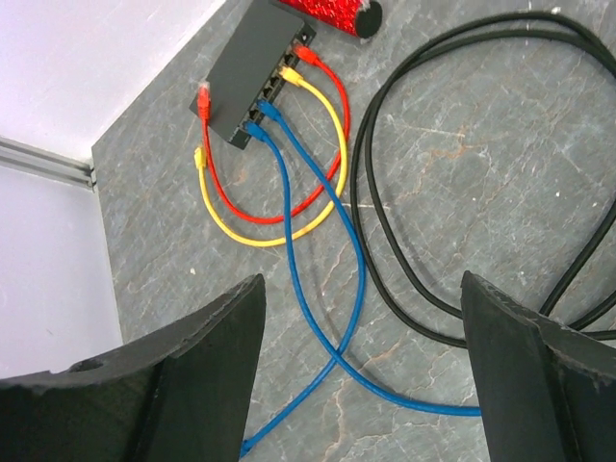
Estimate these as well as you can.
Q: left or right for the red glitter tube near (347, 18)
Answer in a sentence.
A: Horizontally, the red glitter tube near (347, 18) is offset from the gripper to the left.
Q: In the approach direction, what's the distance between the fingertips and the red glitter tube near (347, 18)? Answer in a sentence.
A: Projected onto the approach axis, the distance from the fingertips to the red glitter tube near (347, 18) comes to 33.7 centimeters.
